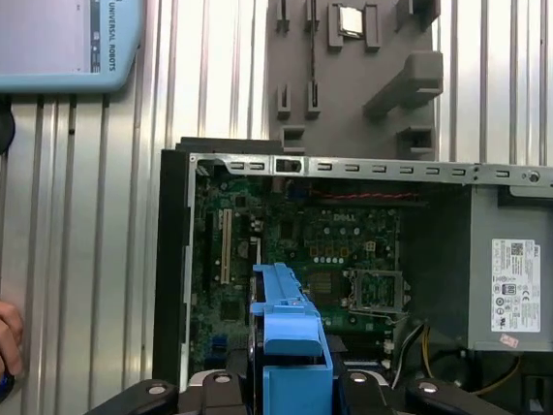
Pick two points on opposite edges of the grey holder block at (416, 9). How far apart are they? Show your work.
Physical span ≈ 5.0 cm
Edge pixels: (396, 9), (440, 9)
Span in pixels = 440 - 396 = 44 px
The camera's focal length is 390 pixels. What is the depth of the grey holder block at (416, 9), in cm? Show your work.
Distance = focal length × physical span / span in pixels = 390 × 5.0 / 44 = 44.3 cm
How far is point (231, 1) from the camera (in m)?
0.49
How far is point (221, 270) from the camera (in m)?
0.44
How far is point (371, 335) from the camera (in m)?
0.45
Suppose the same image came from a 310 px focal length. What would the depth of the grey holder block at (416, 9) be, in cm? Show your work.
Distance = focal length × physical span / span in pixels = 310 × 5.0 / 44 = 35.2 cm
